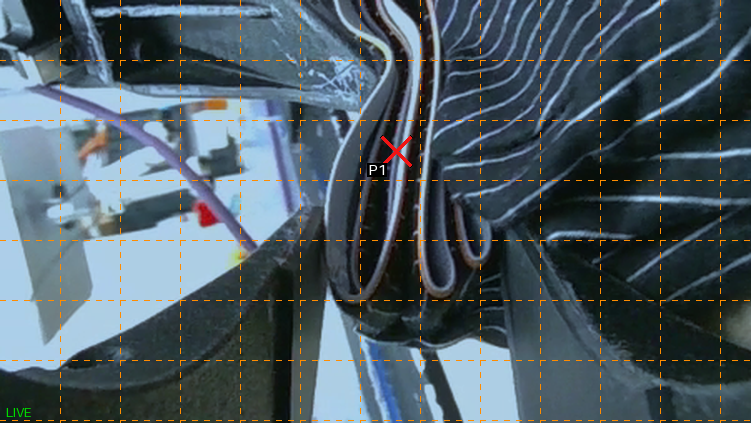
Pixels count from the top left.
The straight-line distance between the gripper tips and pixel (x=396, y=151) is 0.6 inches.
